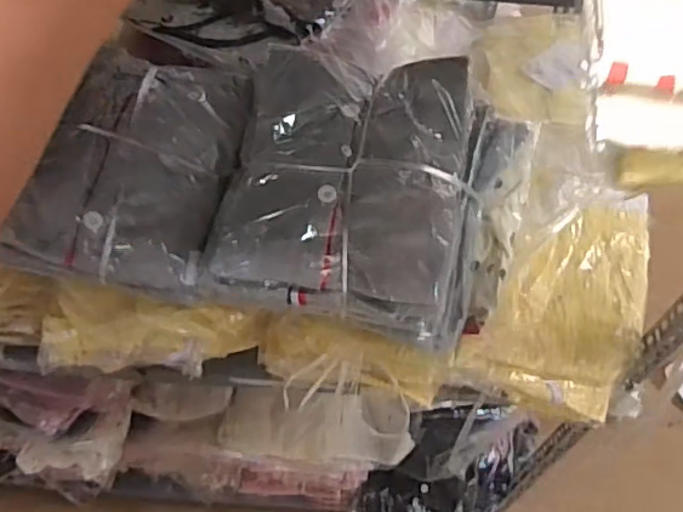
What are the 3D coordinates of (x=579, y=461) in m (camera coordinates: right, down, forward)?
(0.600, 0.514, 1.753)

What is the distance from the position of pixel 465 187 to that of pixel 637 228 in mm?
293

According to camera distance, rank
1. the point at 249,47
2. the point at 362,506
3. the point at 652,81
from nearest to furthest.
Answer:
the point at 652,81 → the point at 249,47 → the point at 362,506

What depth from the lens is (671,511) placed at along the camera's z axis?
1.721m

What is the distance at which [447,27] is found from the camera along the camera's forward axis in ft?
3.297

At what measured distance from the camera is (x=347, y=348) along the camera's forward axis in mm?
778

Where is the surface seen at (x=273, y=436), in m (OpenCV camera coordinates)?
(-0.122, 0.320, 1.249)

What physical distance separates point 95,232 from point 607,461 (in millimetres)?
1516

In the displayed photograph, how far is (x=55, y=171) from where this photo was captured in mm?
716

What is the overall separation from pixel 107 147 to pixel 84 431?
686 mm

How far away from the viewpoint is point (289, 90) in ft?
2.326

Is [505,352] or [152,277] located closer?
[152,277]

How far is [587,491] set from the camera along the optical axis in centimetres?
174.2

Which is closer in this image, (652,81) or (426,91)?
(652,81)

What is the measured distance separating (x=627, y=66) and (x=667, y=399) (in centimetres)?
175.5

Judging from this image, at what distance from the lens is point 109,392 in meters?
1.214

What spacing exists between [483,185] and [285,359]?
314 millimetres

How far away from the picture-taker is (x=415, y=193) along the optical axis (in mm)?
646

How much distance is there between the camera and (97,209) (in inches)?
26.87

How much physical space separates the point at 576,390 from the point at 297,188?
40.8 cm

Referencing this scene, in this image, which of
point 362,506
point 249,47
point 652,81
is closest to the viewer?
point 652,81

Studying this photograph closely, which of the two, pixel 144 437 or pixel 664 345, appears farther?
pixel 144 437

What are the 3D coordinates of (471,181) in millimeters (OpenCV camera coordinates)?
(137, -80, 715)
